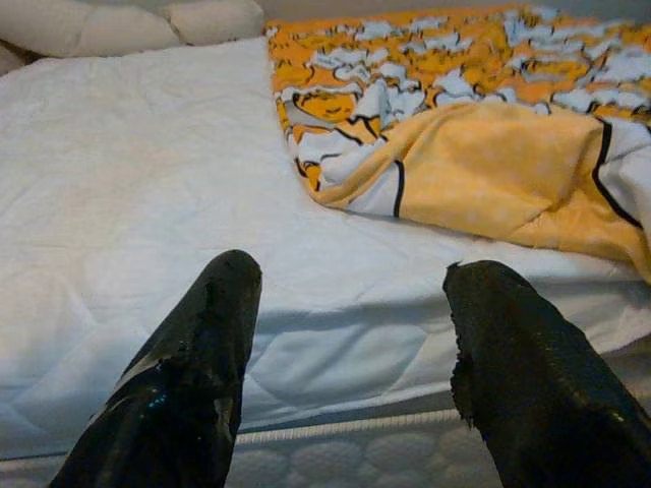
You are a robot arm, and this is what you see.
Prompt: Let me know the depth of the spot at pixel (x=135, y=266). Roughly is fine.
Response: 0.39 m

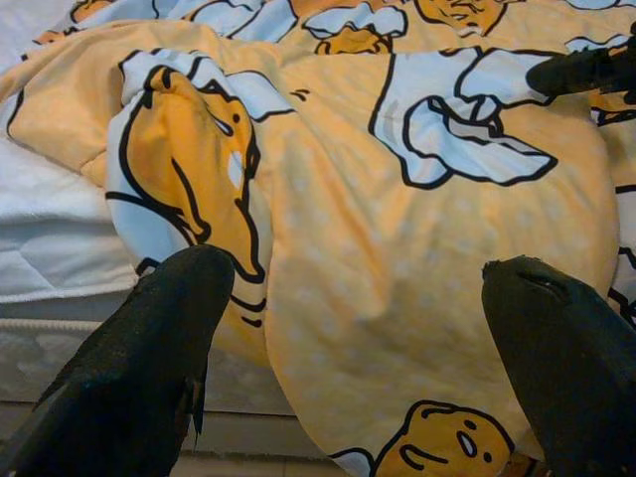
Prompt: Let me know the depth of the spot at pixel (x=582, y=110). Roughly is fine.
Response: 0.34 m

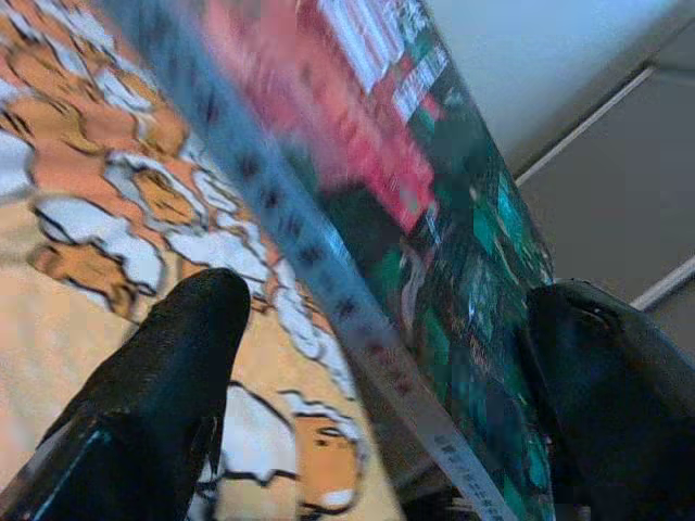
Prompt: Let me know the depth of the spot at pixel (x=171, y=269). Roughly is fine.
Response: 0.50 m

